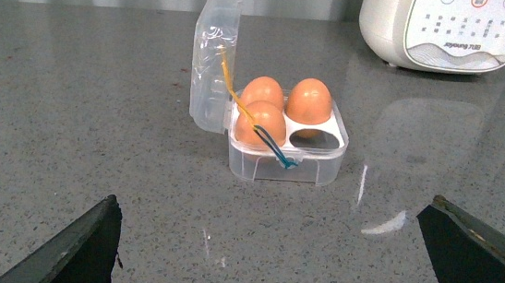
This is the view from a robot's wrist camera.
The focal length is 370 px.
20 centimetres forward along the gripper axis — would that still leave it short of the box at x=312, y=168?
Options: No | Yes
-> No
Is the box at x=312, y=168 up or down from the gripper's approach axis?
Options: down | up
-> down
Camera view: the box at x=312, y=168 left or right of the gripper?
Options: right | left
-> right
